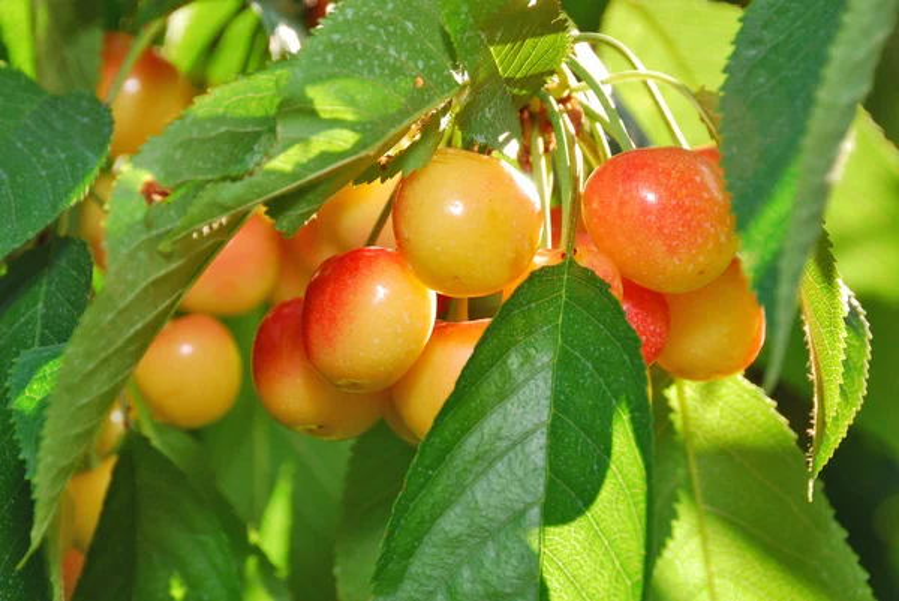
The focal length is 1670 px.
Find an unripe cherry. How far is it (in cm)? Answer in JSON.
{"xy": [366, 318], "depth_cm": 25.5}
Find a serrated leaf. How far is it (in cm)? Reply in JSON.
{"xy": [116, 330], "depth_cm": 22.5}
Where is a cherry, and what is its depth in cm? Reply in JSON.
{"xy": [661, 218], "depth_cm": 24.7}
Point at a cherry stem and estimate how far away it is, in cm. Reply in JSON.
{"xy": [564, 170], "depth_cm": 26.5}
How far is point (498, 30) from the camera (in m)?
0.247
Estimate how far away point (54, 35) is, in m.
0.340
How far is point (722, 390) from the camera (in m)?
0.320
